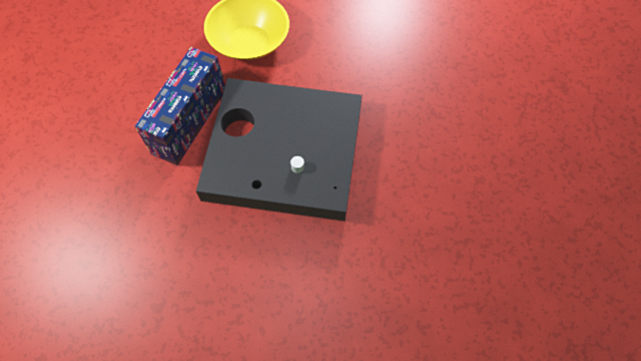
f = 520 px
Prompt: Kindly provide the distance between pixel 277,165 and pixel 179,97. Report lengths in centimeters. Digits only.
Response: 16

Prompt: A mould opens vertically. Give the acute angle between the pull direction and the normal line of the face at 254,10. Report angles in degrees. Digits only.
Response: 46

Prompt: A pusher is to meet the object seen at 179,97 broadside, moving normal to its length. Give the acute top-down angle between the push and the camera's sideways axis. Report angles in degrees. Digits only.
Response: 24

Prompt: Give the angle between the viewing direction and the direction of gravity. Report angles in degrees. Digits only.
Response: 26

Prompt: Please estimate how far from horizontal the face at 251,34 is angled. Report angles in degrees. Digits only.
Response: 0

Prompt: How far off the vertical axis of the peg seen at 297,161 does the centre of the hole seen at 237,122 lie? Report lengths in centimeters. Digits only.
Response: 11

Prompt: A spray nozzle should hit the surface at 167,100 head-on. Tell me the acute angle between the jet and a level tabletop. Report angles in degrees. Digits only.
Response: 90

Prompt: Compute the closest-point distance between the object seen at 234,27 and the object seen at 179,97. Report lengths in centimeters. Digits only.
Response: 3

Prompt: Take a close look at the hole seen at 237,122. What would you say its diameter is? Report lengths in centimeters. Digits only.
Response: 5

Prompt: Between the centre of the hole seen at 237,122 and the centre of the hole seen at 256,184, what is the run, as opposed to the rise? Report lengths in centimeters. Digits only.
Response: 10

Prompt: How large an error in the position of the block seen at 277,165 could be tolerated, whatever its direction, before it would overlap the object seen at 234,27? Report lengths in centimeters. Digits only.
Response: 4

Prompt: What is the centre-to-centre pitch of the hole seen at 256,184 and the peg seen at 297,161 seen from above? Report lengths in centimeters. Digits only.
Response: 6

